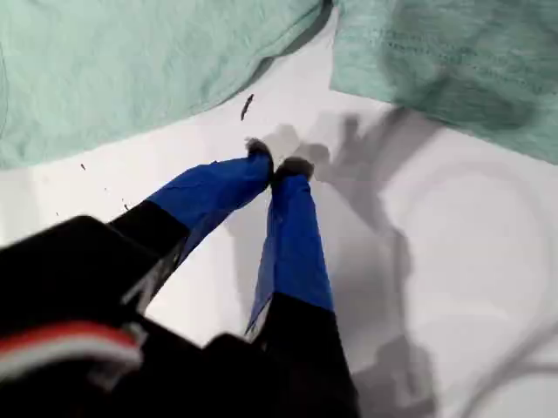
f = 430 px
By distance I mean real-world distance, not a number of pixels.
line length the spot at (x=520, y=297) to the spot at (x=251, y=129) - 0.131 meters.
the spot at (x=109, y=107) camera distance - 0.224 meters.
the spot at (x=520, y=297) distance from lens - 0.165 meters.
